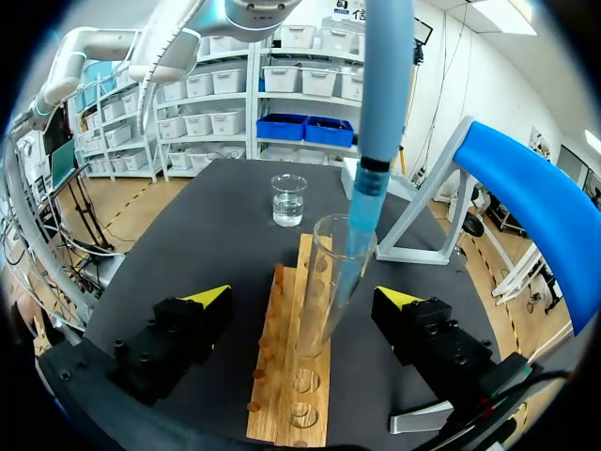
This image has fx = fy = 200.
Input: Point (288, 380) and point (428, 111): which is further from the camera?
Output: Point (428, 111).
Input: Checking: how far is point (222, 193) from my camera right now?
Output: About 0.46 meters from the camera.
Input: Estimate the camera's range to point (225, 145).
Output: 2.02 meters.
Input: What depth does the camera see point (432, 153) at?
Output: Around 2.09 meters.
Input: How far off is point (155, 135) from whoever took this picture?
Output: It's about 1.90 meters away.
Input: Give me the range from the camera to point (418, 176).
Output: About 2.19 meters.
